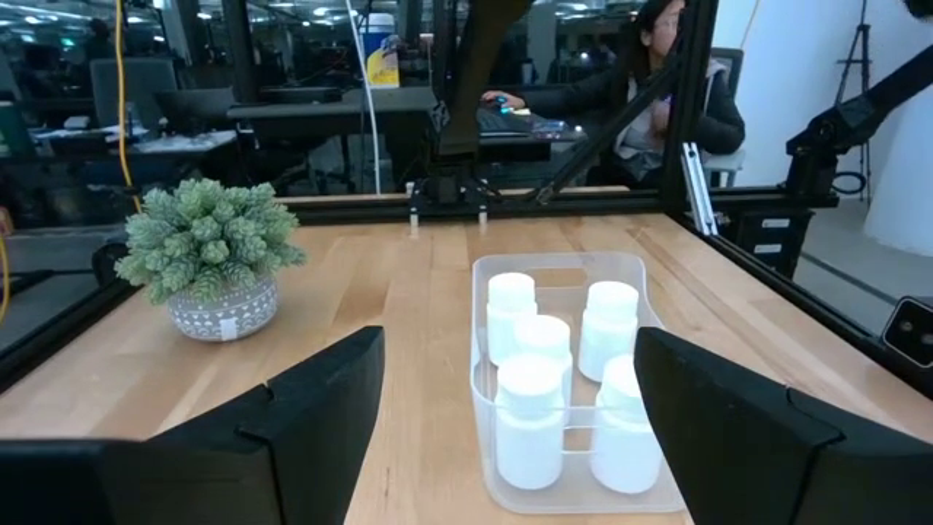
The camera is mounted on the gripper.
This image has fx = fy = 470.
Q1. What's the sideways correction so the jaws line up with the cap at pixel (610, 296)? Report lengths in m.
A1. 0.093 m right

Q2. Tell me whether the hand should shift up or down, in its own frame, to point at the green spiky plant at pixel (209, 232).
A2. down

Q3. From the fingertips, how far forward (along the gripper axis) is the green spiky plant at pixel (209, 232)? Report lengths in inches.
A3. 10.7 in

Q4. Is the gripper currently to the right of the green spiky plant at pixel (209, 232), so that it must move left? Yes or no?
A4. yes

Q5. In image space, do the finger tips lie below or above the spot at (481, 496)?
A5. above

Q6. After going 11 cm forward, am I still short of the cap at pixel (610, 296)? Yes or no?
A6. yes

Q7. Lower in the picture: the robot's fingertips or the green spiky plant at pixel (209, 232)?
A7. the robot's fingertips

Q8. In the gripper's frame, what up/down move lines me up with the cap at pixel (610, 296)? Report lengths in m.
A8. 0.086 m down

